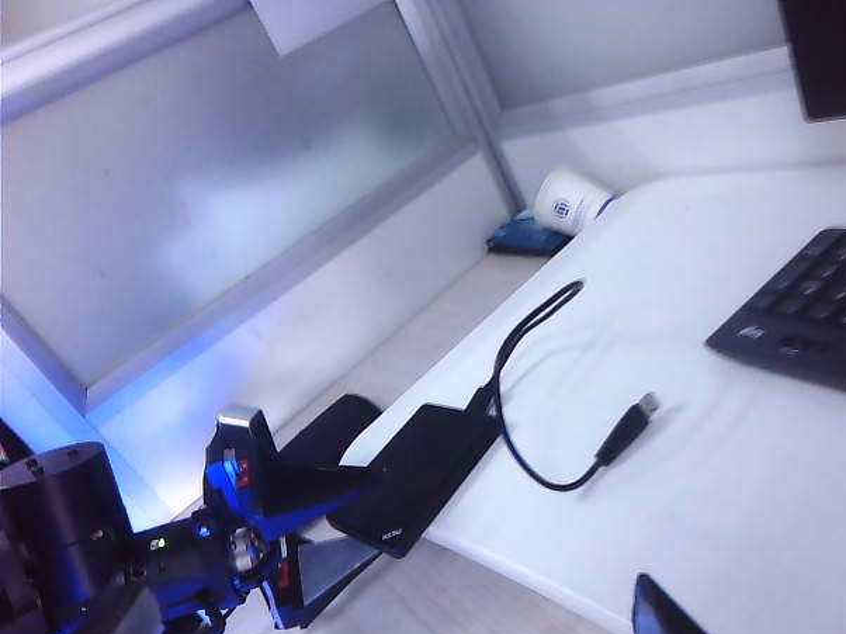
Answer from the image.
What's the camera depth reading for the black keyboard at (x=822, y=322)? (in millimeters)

377 millimeters

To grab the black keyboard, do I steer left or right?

Right

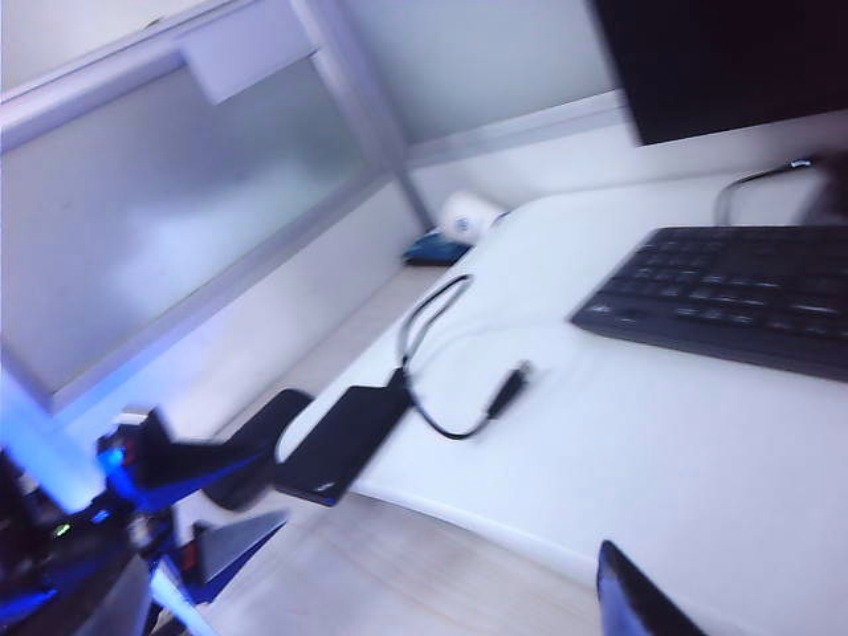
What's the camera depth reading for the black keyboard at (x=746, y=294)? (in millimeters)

410 millimeters

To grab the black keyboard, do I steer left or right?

Right

